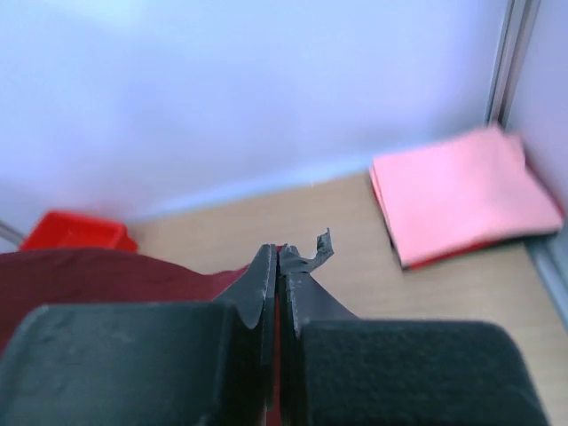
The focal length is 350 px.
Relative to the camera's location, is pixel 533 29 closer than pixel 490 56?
Yes

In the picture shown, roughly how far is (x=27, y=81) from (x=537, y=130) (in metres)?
0.852

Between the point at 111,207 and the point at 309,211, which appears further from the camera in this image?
the point at 111,207

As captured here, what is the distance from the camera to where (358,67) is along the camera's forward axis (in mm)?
586

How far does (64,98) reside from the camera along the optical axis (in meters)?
0.615

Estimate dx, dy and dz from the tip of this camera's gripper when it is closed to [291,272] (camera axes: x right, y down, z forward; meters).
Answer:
(0.005, 0.001, -0.039)

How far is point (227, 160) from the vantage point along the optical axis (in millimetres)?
751

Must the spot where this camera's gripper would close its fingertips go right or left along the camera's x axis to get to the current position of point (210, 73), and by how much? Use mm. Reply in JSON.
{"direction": "left", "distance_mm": 123}

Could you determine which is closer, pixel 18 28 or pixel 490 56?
pixel 18 28

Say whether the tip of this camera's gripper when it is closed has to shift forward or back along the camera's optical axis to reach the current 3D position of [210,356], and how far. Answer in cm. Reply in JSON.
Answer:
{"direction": "back", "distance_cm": 11.5}

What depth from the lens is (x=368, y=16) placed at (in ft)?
1.704

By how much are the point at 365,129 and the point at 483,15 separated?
0.847ft

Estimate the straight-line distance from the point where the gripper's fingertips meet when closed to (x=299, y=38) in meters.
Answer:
0.490

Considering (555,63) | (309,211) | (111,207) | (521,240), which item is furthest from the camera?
(111,207)

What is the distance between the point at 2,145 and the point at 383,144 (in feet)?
2.557

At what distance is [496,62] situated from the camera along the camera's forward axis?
58.1cm

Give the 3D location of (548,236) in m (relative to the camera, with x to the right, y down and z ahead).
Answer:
(0.421, 0.038, 0.549)

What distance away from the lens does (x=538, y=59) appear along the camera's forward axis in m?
0.515

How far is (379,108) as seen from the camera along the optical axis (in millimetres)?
655

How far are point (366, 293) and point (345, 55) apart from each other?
397 millimetres

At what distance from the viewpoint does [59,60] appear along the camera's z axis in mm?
558

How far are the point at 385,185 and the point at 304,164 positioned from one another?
0.204m

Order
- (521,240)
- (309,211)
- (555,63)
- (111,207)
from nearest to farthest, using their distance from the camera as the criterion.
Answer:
(555,63) → (521,240) → (309,211) → (111,207)

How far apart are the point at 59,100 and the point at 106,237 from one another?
349 mm

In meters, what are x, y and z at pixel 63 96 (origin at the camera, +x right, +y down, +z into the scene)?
(-0.394, -0.207, 0.610)

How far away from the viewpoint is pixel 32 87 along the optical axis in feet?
1.949

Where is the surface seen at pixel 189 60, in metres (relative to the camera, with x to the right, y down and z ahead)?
(-0.157, -0.249, 0.567)
